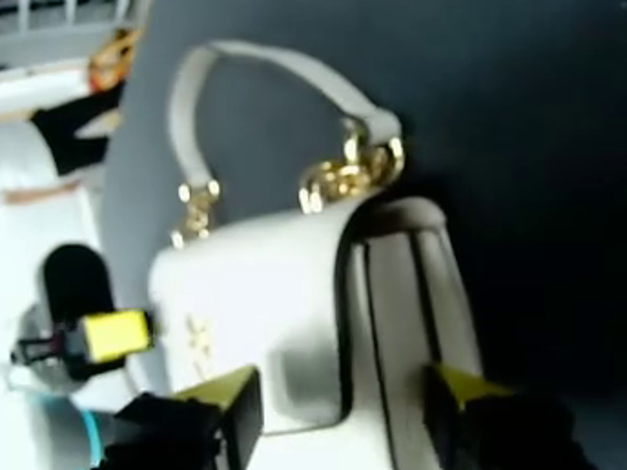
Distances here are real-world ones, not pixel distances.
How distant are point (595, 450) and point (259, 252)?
0.432 feet

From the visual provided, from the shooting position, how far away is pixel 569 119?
0.268 ft

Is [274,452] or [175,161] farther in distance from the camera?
[175,161]

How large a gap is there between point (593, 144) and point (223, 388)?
4.59 inches

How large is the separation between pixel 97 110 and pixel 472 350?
217.8 cm

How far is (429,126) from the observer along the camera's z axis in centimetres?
11.8

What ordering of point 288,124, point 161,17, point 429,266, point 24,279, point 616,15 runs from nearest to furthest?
point 616,15 → point 429,266 → point 288,124 → point 161,17 → point 24,279

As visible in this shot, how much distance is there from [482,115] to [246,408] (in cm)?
10.9

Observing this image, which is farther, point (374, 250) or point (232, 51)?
point (232, 51)

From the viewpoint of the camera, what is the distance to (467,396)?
0.264 feet

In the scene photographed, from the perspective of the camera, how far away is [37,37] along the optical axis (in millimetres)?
2417

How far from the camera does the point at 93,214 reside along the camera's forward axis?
2471mm

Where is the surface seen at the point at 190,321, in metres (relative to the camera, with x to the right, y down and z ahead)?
(-0.058, 0.041, 0.174)

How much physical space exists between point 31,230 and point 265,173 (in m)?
2.951

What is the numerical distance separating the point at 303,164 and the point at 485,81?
9.3 centimetres

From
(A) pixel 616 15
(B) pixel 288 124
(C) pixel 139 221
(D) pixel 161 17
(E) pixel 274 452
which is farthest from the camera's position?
(C) pixel 139 221

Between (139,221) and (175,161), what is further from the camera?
(139,221)

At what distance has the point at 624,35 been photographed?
0.063 meters

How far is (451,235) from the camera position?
121 mm

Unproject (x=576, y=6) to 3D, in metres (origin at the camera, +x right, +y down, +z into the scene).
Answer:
(0.067, -0.059, 0.070)

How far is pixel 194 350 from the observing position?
176mm

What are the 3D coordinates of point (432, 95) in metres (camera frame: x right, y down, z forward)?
(0.037, -0.044, 0.113)

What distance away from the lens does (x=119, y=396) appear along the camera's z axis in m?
2.342
